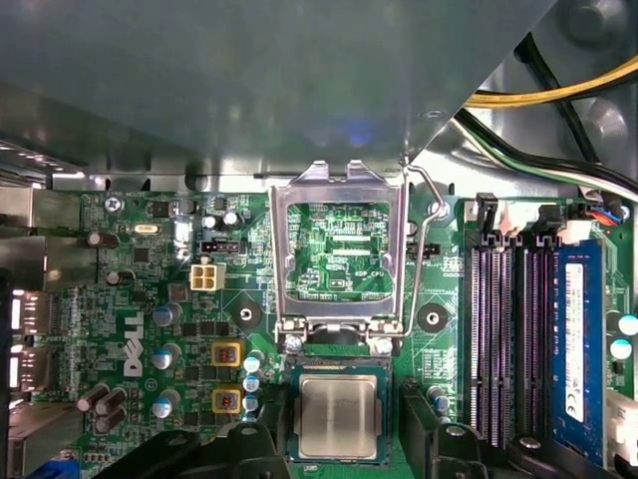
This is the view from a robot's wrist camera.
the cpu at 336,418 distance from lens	0.15 metres.
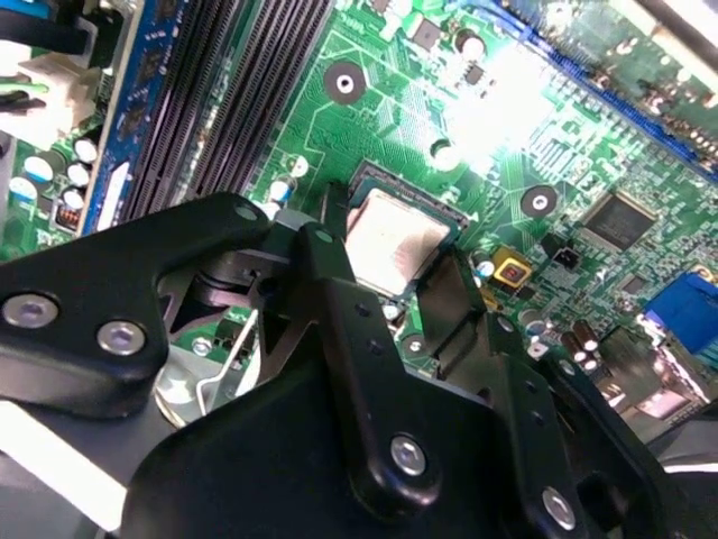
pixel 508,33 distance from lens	0.12 metres.
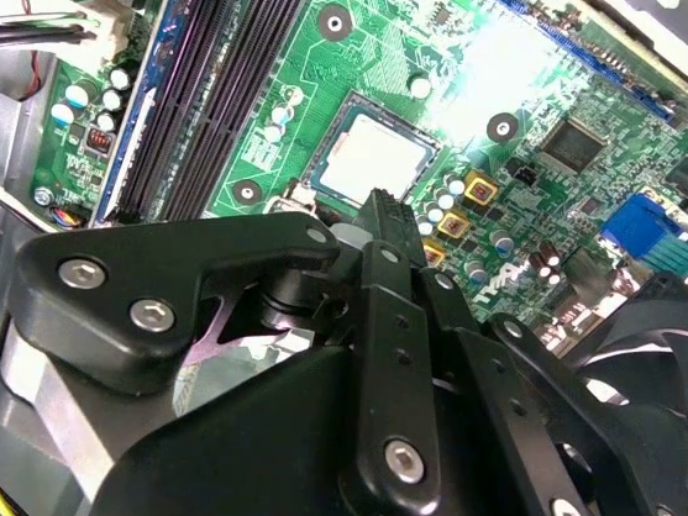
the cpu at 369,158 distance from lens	0.19 metres.
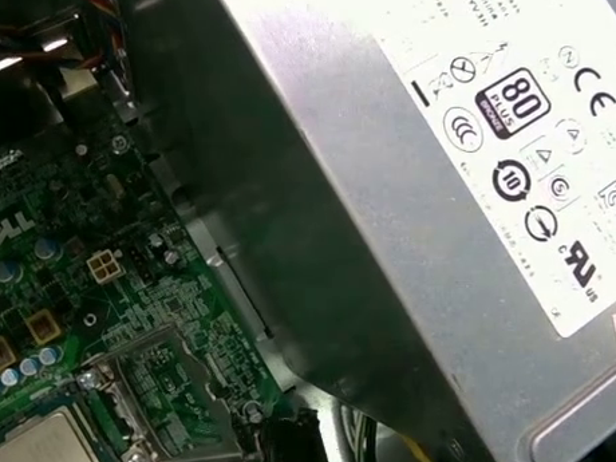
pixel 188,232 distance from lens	0.21 metres.
